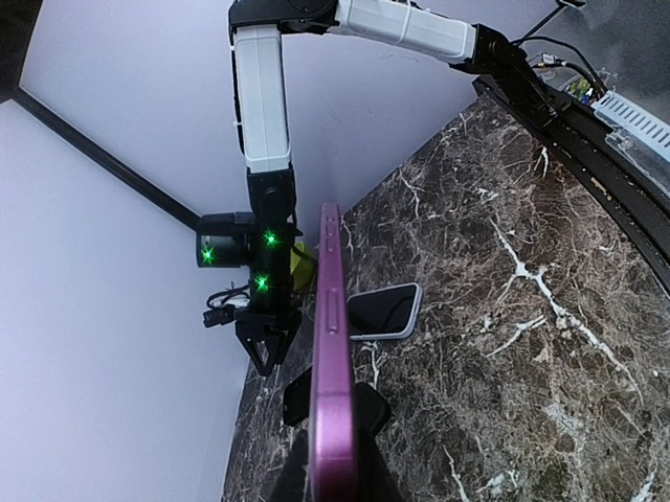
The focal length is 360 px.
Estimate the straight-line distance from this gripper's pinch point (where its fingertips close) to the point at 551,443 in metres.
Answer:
0.235

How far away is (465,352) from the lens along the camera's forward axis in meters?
0.344

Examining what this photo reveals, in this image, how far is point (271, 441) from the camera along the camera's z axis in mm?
516

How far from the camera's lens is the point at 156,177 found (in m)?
0.867

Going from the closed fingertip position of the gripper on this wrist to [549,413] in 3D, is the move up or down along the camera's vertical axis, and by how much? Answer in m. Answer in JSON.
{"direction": "down", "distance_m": 0.078}

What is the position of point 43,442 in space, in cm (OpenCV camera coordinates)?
(-46.4, 31.3, 40.2)

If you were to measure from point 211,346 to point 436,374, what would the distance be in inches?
22.23

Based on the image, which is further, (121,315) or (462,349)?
(121,315)

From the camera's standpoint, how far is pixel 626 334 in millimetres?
212

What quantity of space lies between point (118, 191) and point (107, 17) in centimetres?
44.1

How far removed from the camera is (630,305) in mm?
219

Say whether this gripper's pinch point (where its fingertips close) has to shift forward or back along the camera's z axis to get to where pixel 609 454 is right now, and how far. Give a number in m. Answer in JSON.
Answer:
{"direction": "forward", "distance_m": 0.080}

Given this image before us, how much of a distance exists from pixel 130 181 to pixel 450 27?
828 millimetres

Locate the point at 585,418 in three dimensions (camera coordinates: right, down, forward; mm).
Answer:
(199, 128, 205)

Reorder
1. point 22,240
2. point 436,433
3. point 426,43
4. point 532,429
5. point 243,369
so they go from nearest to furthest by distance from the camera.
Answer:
point 532,429 < point 436,433 < point 426,43 < point 22,240 < point 243,369

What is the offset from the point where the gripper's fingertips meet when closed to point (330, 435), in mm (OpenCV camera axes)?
(-2, -23, -37)

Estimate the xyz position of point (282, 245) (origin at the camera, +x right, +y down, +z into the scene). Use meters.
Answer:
(-0.056, -0.008, 0.455)

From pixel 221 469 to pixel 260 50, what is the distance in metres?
0.713

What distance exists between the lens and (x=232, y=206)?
3.001 ft

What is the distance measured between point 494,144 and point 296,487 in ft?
1.804

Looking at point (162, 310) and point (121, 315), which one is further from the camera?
point (162, 310)

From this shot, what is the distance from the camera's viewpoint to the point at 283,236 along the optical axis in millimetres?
450

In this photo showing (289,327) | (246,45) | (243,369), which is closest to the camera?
(246,45)

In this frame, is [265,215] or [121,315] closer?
[265,215]

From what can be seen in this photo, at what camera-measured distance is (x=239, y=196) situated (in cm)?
89.2

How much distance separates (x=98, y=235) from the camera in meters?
0.708

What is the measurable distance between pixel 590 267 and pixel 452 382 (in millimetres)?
178
